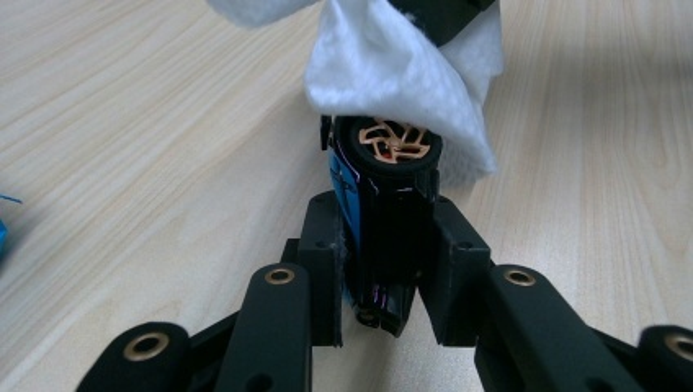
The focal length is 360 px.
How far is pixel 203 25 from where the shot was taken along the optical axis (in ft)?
0.776

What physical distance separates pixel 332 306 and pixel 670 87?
255mm

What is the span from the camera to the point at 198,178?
0.156 m

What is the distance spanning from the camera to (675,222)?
0.151 meters

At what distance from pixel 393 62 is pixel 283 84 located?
0.478ft

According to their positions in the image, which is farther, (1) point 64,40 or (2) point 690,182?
(1) point 64,40

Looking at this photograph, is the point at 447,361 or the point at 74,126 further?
the point at 74,126

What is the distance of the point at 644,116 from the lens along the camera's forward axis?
19.3cm

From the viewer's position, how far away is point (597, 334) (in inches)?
2.45

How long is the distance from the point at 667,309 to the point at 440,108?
0.413 feet

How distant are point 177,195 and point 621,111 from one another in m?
0.234

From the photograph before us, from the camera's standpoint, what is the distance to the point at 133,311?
12.0cm

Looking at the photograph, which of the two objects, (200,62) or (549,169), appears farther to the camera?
(200,62)

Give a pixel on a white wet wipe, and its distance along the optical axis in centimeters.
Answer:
[393,66], 6.7 centimeters

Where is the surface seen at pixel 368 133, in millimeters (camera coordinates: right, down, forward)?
(5, -14, 77)

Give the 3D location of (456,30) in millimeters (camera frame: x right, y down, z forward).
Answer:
(27, -40, 86)

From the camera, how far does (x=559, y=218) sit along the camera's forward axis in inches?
5.92

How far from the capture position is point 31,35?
8.76 inches
